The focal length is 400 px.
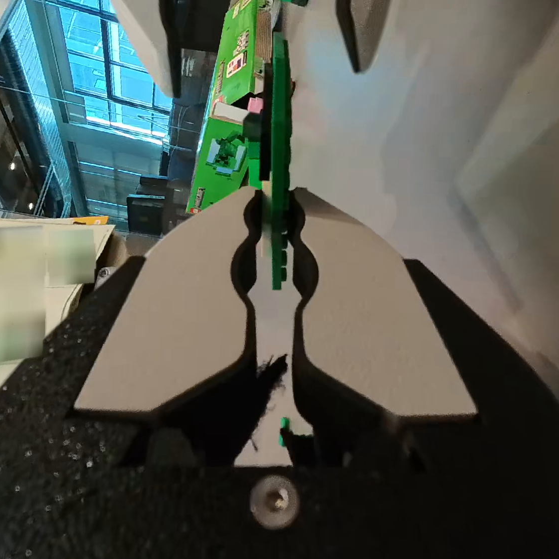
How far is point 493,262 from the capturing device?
0.414ft

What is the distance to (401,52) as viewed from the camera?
0.634ft

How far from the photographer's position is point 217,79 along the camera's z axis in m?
0.515

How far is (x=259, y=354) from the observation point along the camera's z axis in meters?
0.374

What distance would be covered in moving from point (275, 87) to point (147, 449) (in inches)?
3.57

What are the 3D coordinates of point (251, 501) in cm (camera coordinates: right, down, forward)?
(-0.4, 2.7, 5.4)

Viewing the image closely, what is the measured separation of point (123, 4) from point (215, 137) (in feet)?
1.393

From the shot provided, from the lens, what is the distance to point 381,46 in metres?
0.216

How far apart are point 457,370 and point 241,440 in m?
0.308

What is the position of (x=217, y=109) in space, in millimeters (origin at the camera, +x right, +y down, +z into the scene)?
(-78, -215, 476)

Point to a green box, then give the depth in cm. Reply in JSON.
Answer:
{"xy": [228, 99], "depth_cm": 47.9}

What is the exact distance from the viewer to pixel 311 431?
9.54 inches

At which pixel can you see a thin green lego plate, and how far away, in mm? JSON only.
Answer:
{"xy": [280, 135], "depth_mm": 100}

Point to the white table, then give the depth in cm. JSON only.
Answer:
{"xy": [519, 104], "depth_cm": 12.1}

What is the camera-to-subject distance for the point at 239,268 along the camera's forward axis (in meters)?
0.097

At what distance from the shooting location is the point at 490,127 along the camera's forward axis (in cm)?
13.2

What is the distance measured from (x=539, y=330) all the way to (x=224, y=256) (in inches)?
3.30
